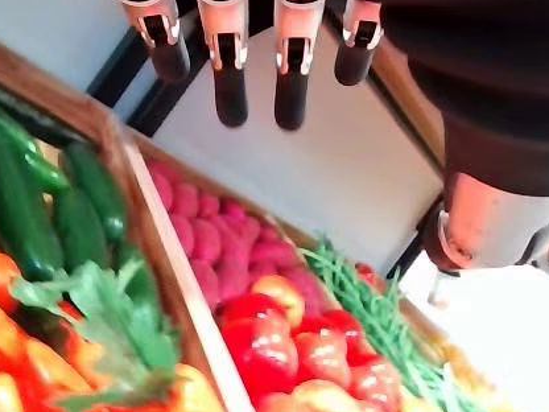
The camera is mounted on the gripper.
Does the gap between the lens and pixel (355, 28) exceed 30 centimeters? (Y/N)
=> N.
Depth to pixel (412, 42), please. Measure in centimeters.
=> It's roughly 8.3 centimeters from the lens.
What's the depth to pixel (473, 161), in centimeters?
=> Roughly 12.9 centimeters.
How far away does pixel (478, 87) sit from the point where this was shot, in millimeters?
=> 91 millimeters or so.
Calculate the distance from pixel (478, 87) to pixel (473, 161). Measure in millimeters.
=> Looks like 43 millimeters.
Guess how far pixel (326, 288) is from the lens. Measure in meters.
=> It's about 0.585 meters away.
